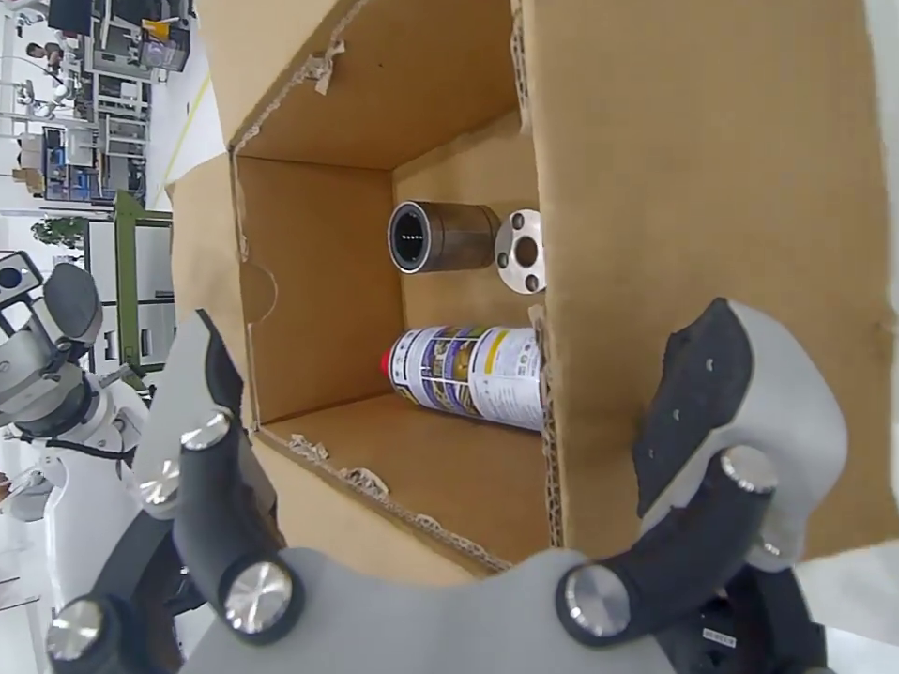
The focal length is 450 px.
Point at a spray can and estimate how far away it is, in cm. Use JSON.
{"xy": [483, 374], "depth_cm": 27.6}
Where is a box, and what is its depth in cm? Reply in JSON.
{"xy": [625, 43], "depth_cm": 11.5}
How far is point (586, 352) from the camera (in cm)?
12.1
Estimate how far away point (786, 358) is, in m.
0.071
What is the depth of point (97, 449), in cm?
40.5
